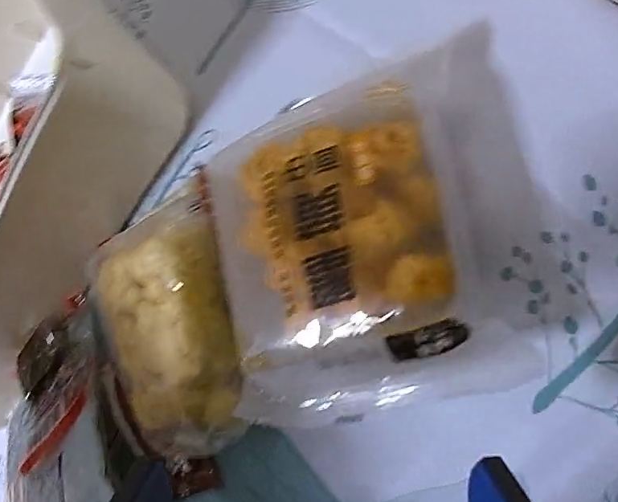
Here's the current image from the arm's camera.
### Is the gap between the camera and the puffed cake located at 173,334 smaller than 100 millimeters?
no

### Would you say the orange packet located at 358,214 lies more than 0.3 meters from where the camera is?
no

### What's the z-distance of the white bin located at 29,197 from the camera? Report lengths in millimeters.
206 millimeters

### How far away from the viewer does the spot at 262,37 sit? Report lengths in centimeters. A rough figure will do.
23 centimeters

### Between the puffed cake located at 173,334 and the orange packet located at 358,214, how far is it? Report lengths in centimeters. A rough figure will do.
9 centimeters

